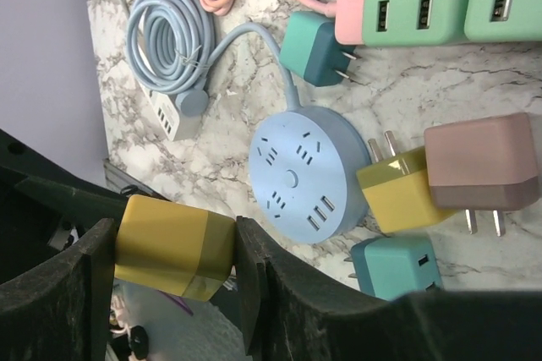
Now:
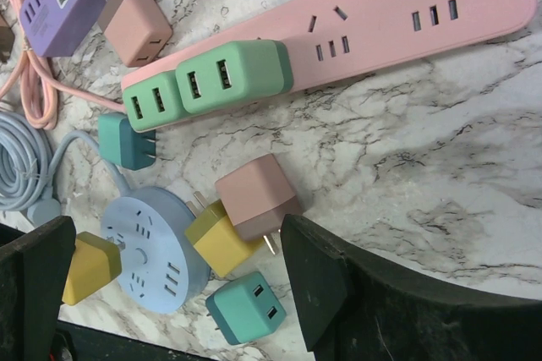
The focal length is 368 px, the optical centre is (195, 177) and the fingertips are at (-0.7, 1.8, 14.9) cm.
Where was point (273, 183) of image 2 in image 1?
[519, 155]
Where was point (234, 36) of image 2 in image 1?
out of view
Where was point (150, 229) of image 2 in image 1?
[315, 156]
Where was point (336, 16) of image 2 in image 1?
out of view
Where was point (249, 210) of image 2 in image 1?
[465, 175]
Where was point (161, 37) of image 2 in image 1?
out of view
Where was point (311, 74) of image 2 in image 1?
out of view
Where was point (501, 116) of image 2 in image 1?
out of view
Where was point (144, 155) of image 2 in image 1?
[332, 72]
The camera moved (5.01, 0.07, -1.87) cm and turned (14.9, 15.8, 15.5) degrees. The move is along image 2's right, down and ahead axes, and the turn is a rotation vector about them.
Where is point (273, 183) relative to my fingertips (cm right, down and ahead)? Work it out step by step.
Same point in image 1: (519, 155)
Lens distortion: small
Corrected for the turn = (519, 155) rotated by (-14.9, -15.8, -15.5) degrees = (368, 187)
Shift in x = 368 - 273 = 95 px
Pixels from centre = 368 - 195 = 173 px
Depth = (focal length × move right - pixels from centre × move ahead) / shift = (368 × 5.01 - 173 × (-1.87)) / 95 = (1843.68 - (-323.51)) / 95 = 2167.19 / 95 = 22.8 cm
Right of the camera = (x - centre x) × depth / focal length = (273 - 195) × 22.8 / 368 = 4.8 cm
Down from the camera = (y - centre y) × depth / focal length = (183 - 177) × 22.8 / 368 = 0.4 cm
From the fingertips = (right, down, depth) - fingertips = (4.8, 0.4, 22.8) - (-0.7, 1.8, 14.9) = (5.5, -1.4, 7.9) cm
Would the fingertips close on that exact spot? no
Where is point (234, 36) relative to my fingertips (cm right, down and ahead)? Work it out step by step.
Same point in image 1: out of view, so can't triangulate
Estimated depth ≈ 20.4 cm
Right of the camera = (x - centre x) × depth / focal length = (234 - 195) × 20.4 / 368 = 2.2 cm
Down from the camera = (y - centre y) × depth / focal length = (36 - 177) × 20.4 / 368 = -7.8 cm
From the fingertips = (right, down, depth) - fingertips = (2.2, -7.8, 20.4) - (-0.7, 1.8, 14.9) = (2.9, -9.6, 5.5) cm
Would the fingertips close on that exact spot? no
